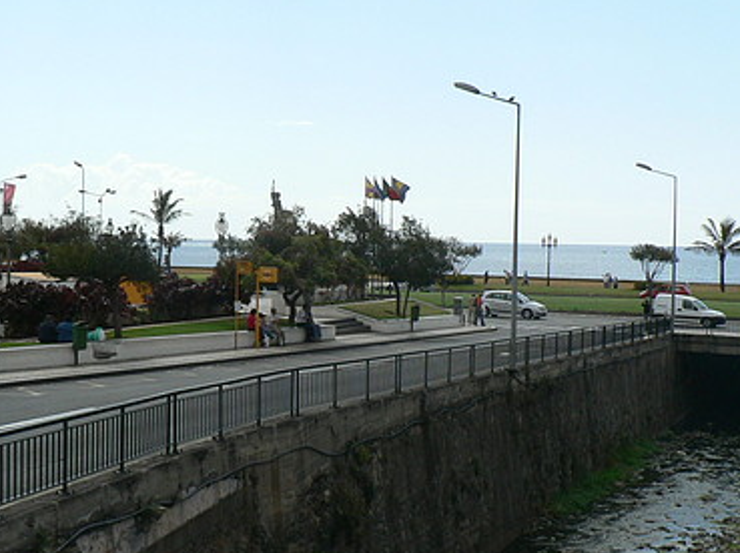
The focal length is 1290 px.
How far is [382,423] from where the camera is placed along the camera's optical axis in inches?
940

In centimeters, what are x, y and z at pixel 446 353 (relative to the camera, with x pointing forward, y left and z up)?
(2997, -176, -179)

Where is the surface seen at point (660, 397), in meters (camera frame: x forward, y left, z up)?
(49.68, -11.06, -4.63)

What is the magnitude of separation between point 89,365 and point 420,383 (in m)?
12.8

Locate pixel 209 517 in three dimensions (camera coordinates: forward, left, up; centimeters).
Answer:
(1731, 217, -327)

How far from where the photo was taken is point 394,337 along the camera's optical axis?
5332cm

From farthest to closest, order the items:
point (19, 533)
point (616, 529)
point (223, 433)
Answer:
point (616, 529) → point (223, 433) → point (19, 533)

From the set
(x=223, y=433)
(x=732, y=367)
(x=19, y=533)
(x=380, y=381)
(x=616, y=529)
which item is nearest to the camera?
(x=19, y=533)

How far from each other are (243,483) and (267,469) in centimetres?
89

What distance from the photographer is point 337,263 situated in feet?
168

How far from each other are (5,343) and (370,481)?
19.5 meters

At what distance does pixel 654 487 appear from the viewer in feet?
122

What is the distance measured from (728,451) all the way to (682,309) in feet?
65.4

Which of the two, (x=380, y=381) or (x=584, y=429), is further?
(x=584, y=429)

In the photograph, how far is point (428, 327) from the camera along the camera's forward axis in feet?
192

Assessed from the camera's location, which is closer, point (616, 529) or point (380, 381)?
point (380, 381)

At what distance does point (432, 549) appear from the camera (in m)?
25.0

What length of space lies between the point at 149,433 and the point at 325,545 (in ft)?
16.3

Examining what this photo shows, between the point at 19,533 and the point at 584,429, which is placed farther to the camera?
the point at 584,429

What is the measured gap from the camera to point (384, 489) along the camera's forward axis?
23.5 metres

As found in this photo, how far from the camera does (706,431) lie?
49.9m

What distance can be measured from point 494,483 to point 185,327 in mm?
20692

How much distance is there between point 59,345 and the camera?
3616cm
